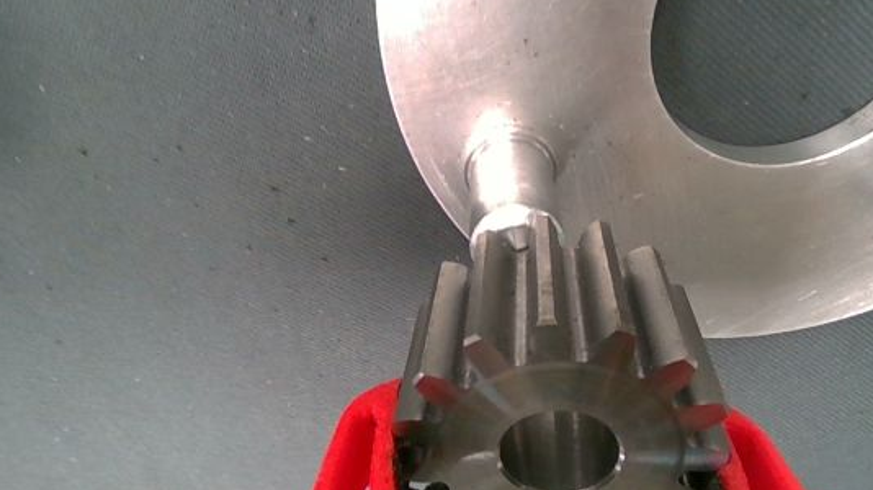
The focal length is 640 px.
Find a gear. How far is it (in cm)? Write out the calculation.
Location: (563, 402)
Edge pixels: (408, 444), (698, 335)
Size in the image = √((698 − 408)² + (444 − 335)²) = 310 px
Real size ≈ 3.8 cm
Depth = focal length × real size ÷ size in the image = 640 × 3.8 ÷ 310 = 7.8 cm
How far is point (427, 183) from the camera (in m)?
0.125
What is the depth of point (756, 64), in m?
0.116
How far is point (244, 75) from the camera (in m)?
0.113
